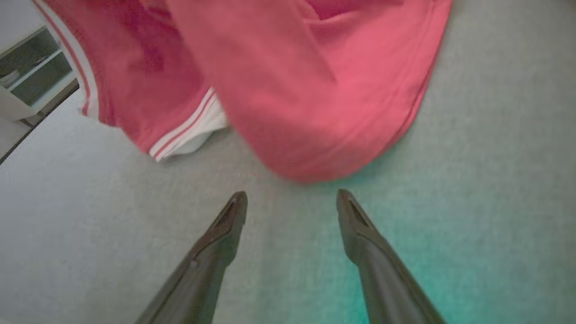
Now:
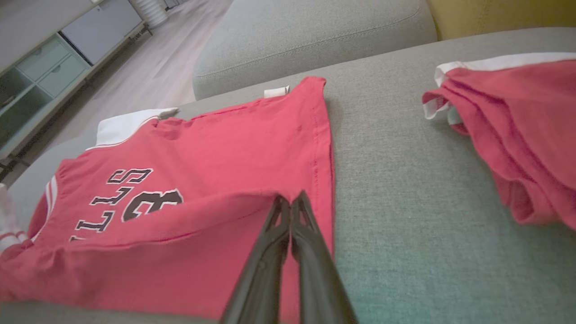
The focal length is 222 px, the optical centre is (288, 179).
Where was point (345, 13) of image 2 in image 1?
out of view
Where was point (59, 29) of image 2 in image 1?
out of view
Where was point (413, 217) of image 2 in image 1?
[515, 32]
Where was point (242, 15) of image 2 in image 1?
out of view
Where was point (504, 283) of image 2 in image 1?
out of view
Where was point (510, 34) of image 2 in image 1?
out of view
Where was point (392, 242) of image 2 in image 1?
[500, 46]
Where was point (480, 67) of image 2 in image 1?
out of view
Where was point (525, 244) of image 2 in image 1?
out of view
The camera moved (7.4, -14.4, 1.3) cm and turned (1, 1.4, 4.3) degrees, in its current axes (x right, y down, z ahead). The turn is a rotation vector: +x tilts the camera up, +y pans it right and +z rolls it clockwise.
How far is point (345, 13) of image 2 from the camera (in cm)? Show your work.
In image 1: out of view, so can't triangulate
Estimated depth ≈ 42.7 cm
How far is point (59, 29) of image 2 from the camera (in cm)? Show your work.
In image 1: out of view, so can't triangulate
Estimated depth ≈ 163.9 cm
